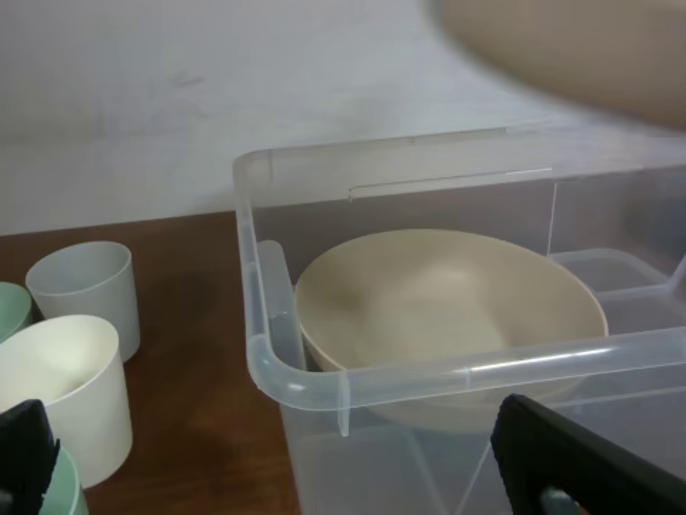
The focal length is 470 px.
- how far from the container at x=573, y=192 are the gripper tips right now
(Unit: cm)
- 43.8 cm.
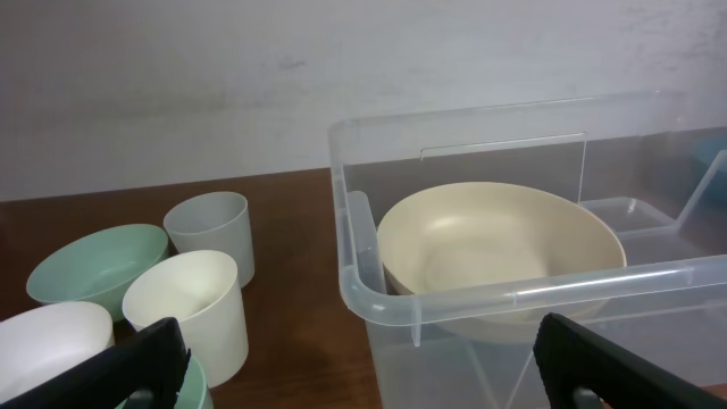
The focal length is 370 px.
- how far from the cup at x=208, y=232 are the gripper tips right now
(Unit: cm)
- 26.3 cm.
